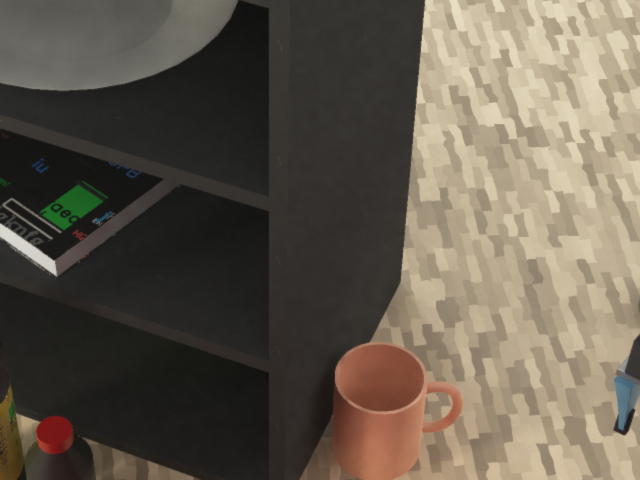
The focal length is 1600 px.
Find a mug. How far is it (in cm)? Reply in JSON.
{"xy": [383, 389], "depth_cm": 151.5}
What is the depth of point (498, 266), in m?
1.679
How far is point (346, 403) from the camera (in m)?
1.424
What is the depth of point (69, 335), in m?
1.580
